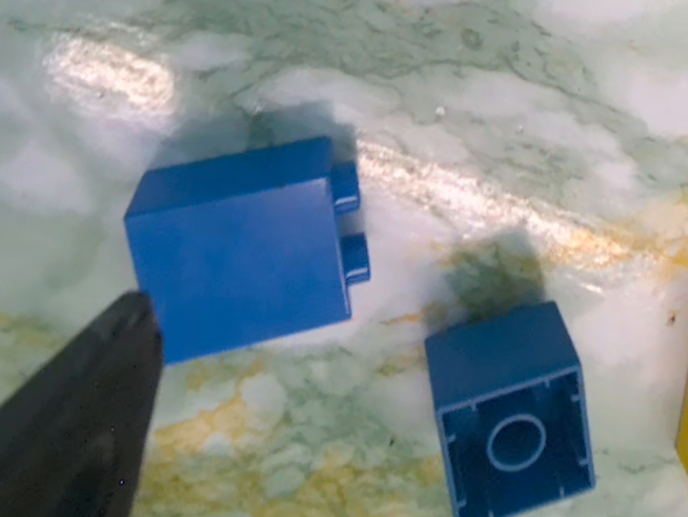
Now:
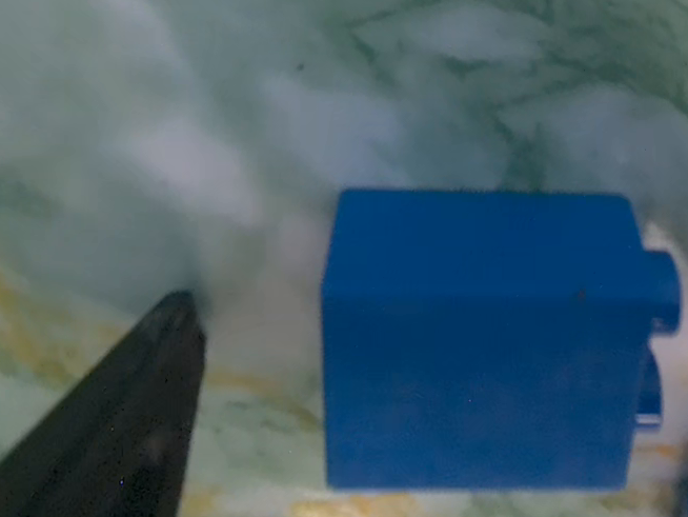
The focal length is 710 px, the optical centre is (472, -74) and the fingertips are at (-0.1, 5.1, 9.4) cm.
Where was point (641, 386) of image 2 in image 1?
[339, 239]
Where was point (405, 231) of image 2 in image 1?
[182, 182]
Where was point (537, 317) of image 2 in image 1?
[260, 205]
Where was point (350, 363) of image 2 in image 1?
[155, 281]
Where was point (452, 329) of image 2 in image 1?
[210, 225]
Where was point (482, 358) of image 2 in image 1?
[233, 241]
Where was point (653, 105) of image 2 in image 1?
[329, 74]
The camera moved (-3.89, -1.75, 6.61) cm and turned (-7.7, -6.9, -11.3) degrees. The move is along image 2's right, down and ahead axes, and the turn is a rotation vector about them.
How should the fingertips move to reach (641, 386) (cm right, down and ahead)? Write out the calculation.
In image 1: (339, 239)
Lens distortion: small
Corrected for the turn = (339, 239) rotated by (7.7, 6.9, 11.3) degrees = (384, 105)
Shift in y = 105 - 386 = -281 px
Pixels from centre = 105 - (-74) = 179 px
Depth = (focal length * move down - pixels from centre * move ahead) / shift = (710 * (-1.75) - 179 * 6.61) / (-281) = (-1242.5 - 1183.19) / (-281) = -2425.69 / (-281) = 8.6 cm
Right of the camera ≈ 2.0 cm
Down from the camera ≈ 5.3 cm
From the fingertips = (right, down, depth) - fingertips = (2.0, 5.3, 8.6) - (-0.1, 5.1, 9.4) = (2.1, 0.2, -0.8) cm
Would closing now pinch that exact spot? maybe
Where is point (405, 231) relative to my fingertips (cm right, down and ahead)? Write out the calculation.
In image 1: (182, 182)
Lens distortion: small
Corrected for the turn = (182, 182) rotated by (7.7, 6.9, 11.3) degrees = (253, 22)
Shift in y = 22 - 231 = -209 px
Pixels from centre = 22 - (-74) = 96 px
Depth = (focal length * move down - pixels from centre * move ahead) / shift = (710 * (-1.75) - 96 * 6.61) / (-209) = (-1242.5 - 634.56) / (-209) = -1877.06 / (-209) = 9.0 cm
Right of the camera ≈ -0.9 cm
Down from the camera ≈ 3.6 cm
From the fingertips = (right, down, depth) - fingertips = (-0.9, 3.6, 9.0) - (-0.1, 5.1, 9.4) = (-0.8, -1.5, -0.4) cm
Would closing now pinch that exact spot? maybe
